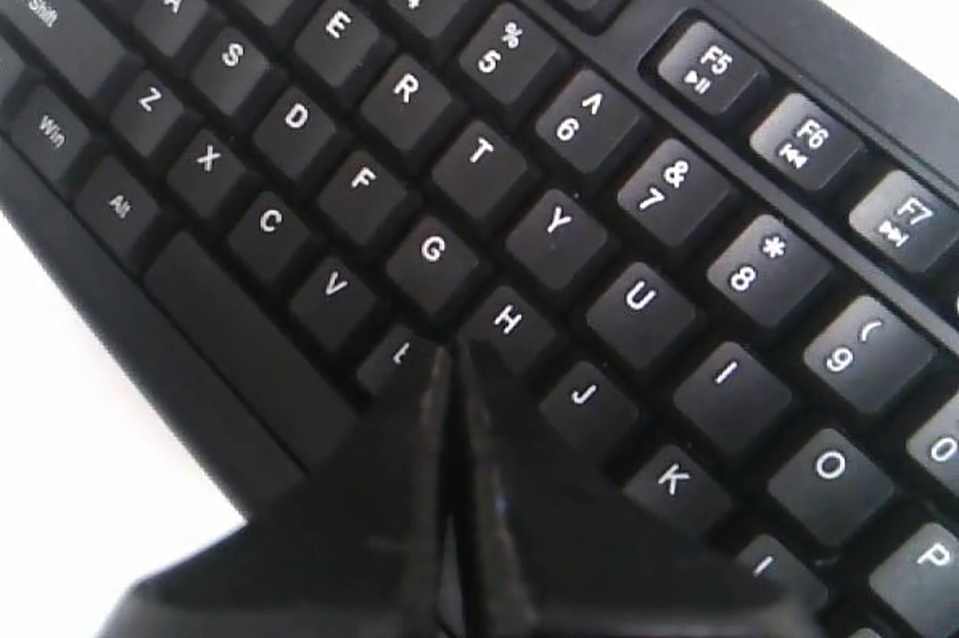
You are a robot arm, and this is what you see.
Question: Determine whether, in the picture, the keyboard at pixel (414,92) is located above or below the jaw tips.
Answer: above

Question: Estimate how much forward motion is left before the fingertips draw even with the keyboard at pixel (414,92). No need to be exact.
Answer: about 5 cm

